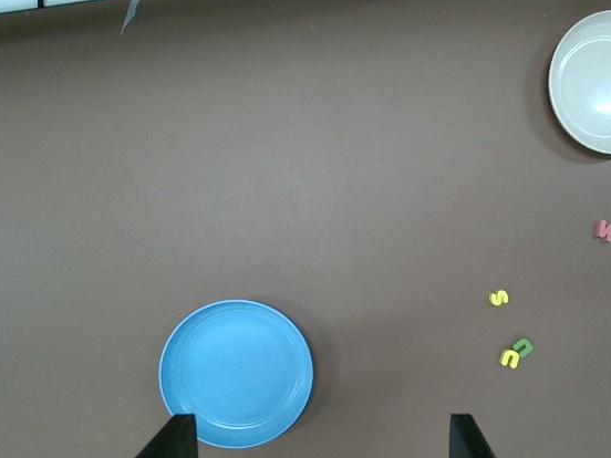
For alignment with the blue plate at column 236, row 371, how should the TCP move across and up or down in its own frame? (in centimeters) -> 14.7 cm left; 12.3 cm down
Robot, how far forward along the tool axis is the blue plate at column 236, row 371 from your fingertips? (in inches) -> 15.9 in
